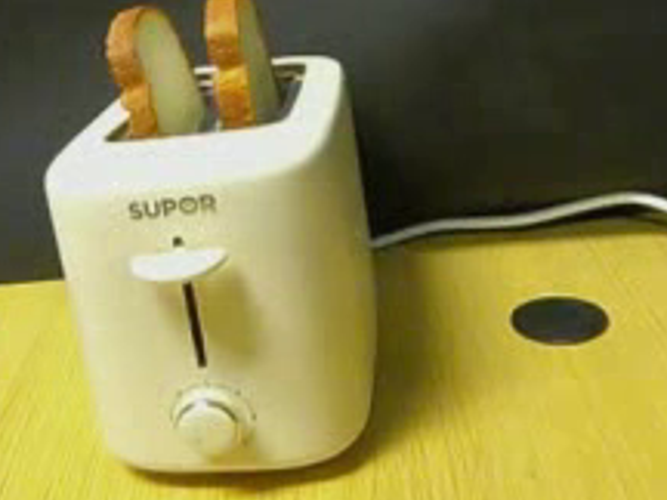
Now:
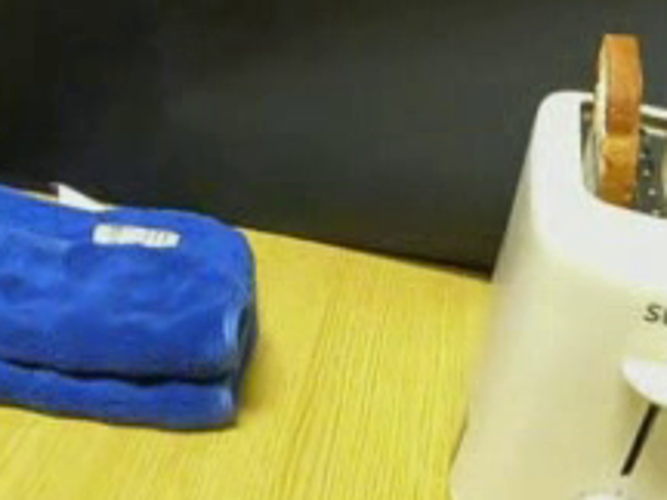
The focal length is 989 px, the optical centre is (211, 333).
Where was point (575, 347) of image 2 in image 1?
[103, 264]
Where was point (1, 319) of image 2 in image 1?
out of view
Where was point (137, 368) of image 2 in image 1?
out of view
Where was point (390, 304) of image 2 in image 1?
hidden
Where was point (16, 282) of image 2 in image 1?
out of view
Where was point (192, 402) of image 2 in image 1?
out of view
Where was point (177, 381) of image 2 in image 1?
out of view
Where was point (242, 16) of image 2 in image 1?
out of view
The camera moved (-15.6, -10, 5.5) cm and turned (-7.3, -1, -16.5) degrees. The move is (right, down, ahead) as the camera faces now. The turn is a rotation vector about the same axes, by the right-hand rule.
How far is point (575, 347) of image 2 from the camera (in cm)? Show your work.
Match in image 1: (103, 264)
Lens distortion: too large to triangulate
Depth by eye: about 35.0 cm
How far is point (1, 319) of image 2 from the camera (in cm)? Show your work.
Match in image 1: out of view, so can't triangulate
Depth by eye: about 50.2 cm
